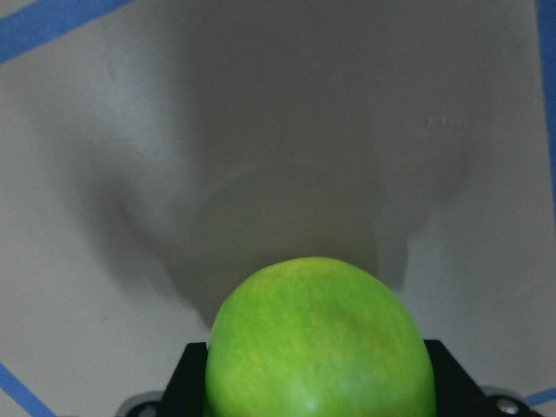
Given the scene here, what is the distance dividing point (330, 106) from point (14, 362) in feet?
0.539

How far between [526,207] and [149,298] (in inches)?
5.98

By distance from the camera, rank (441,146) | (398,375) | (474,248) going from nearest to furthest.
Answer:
(398,375), (441,146), (474,248)

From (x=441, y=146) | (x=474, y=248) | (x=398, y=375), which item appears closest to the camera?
(x=398, y=375)

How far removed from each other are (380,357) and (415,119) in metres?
0.078

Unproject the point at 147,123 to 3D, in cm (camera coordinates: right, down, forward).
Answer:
(-4.3, -2.8, 12.9)

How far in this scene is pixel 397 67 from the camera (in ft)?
0.421

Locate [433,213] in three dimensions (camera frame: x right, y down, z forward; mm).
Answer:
(59, 1, 154)

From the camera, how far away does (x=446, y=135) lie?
0.460 ft

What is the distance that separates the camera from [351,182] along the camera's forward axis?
5.71 inches

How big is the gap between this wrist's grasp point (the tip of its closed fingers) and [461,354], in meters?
0.080

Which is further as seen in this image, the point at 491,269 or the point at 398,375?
the point at 491,269

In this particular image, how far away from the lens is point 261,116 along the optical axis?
0.131 meters

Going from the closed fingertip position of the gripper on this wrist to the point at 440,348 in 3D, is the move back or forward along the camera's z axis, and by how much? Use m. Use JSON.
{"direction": "back", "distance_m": 0.022}

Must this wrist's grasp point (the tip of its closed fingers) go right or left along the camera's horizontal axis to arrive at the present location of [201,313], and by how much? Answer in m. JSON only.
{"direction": "left", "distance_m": 0.044}

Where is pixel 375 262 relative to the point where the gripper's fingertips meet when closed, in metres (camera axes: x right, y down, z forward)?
(0.026, -0.036, 0.002)

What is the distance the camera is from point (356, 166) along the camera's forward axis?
0.142m

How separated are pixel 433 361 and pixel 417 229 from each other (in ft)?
0.161

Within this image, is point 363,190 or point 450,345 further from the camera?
point 450,345

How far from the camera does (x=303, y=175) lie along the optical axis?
142 mm

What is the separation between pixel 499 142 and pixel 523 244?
4.8 cm

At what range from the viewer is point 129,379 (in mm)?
177

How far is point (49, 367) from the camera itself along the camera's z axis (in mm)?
170

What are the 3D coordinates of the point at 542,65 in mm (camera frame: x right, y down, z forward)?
(87, -48, 132)

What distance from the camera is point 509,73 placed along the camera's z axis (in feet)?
0.434

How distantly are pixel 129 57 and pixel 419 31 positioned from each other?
0.088 m
